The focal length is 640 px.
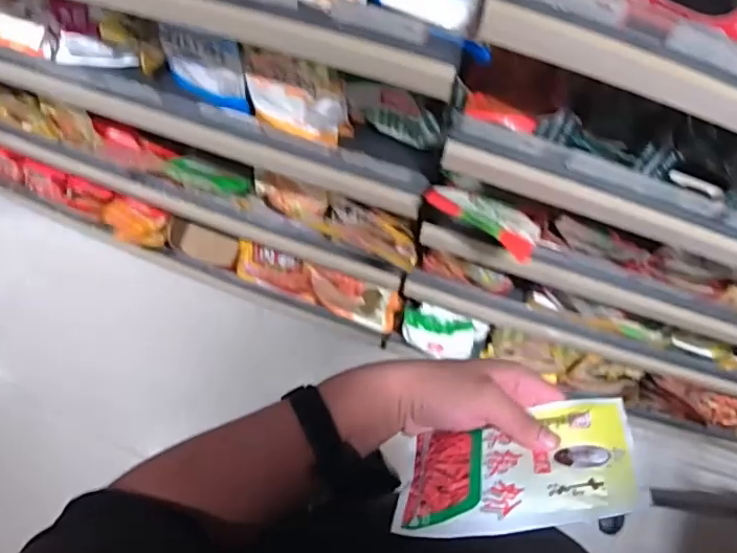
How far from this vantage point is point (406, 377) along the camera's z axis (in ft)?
1.419

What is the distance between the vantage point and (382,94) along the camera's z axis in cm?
76.1

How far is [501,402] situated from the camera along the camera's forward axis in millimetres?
405

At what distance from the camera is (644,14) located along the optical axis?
0.459 metres

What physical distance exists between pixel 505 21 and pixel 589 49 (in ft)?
0.243

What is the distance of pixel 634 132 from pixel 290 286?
89.7 cm

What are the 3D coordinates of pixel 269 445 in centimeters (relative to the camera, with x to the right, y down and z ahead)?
(-6.5, 11.6, 42.3)

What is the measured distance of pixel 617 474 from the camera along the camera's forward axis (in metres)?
0.368

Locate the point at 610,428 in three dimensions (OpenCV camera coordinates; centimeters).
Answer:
(16.4, 10.7, 40.8)

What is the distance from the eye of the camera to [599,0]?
17.92 inches

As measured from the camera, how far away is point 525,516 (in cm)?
35.9

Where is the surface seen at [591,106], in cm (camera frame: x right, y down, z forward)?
(24.6, -18.0, 65.6)

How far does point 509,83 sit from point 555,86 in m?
0.051

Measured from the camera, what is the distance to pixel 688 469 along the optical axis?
4.864ft

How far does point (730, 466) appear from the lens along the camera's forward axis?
59.49 inches
